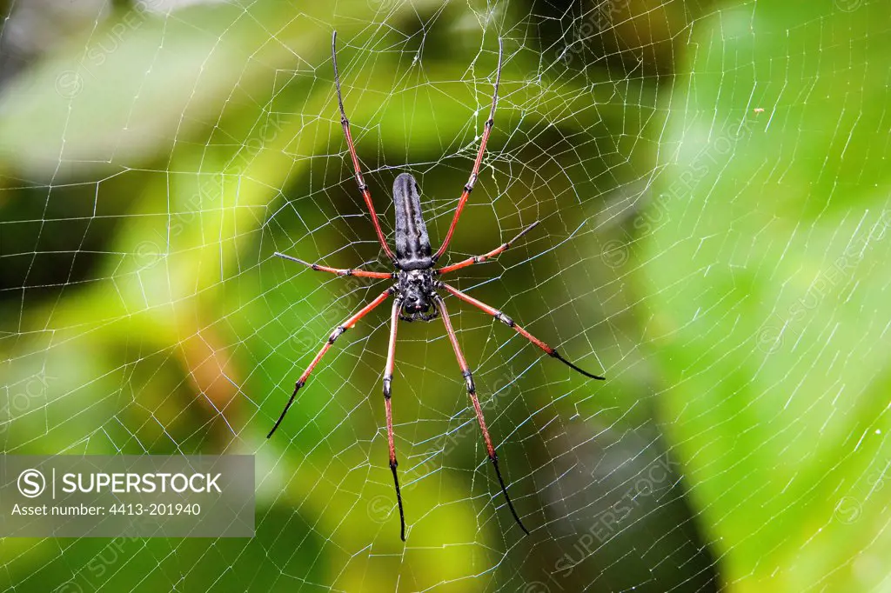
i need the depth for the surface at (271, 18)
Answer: Roughly 17.2 centimetres.
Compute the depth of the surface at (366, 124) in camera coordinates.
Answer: Around 17.5 centimetres.
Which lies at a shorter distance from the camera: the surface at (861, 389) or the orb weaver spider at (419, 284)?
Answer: Closer: the surface at (861, 389)
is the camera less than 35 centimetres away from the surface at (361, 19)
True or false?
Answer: True
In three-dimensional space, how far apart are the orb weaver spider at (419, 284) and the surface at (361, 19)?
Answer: Estimated: 6.7 centimetres.
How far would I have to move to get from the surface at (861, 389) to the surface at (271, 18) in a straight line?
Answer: Roughly 15.3 centimetres.
